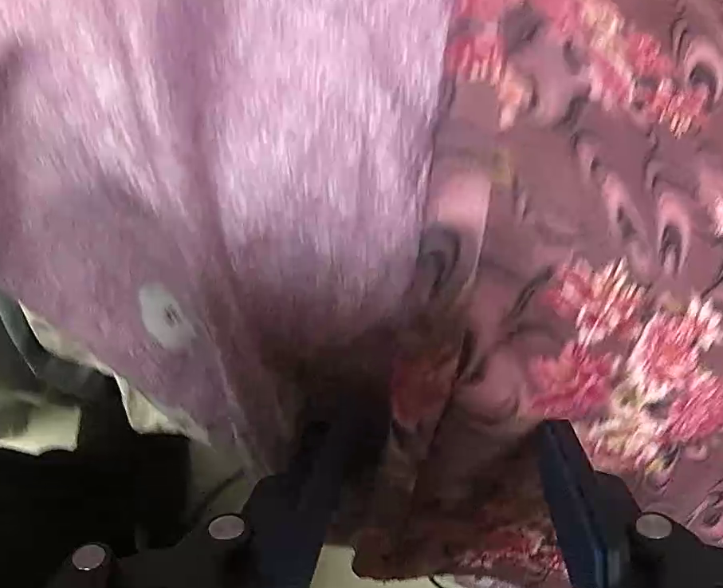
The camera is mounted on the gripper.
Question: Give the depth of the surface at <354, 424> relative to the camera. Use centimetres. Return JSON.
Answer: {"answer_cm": 11.6}

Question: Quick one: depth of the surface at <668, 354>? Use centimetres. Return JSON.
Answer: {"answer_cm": 12.1}

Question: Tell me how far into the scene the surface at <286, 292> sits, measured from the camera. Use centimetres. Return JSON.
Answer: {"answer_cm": 10.7}

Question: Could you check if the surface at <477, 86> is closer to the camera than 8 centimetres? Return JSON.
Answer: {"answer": false}

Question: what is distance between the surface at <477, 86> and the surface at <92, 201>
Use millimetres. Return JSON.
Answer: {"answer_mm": 94}

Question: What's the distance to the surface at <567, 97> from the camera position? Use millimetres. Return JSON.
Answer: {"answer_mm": 119}

